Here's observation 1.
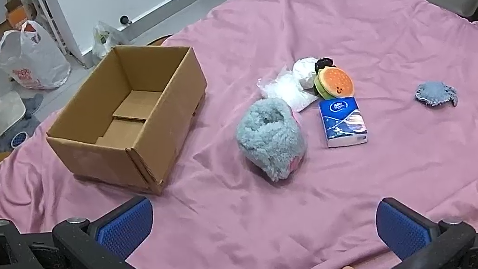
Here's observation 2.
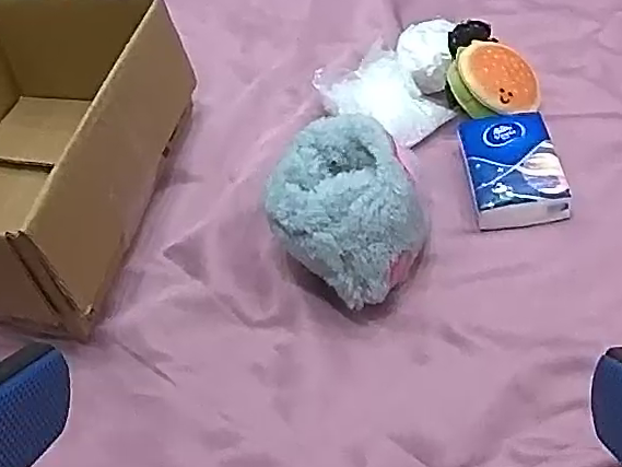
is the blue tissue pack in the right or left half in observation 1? Right
